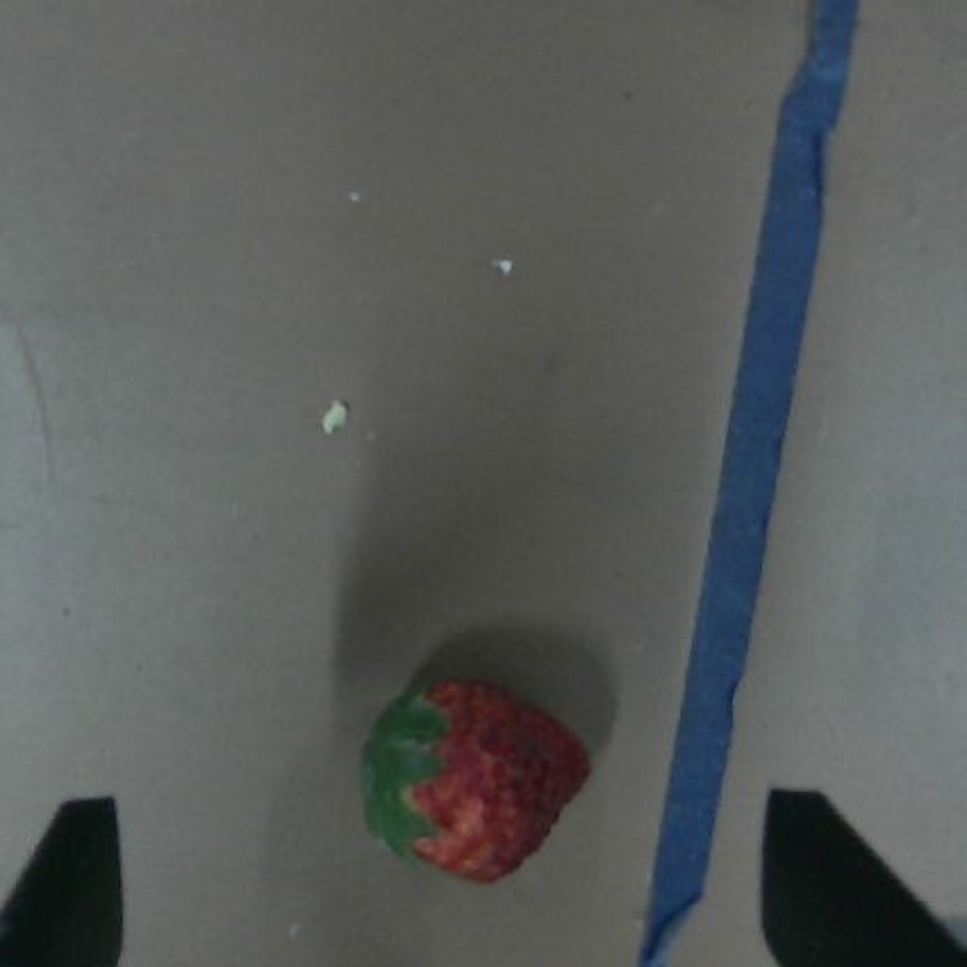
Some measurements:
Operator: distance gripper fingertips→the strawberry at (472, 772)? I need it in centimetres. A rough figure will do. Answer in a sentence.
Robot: The distance separating the strawberry at (472, 772) from the fingertips is 1 centimetre.
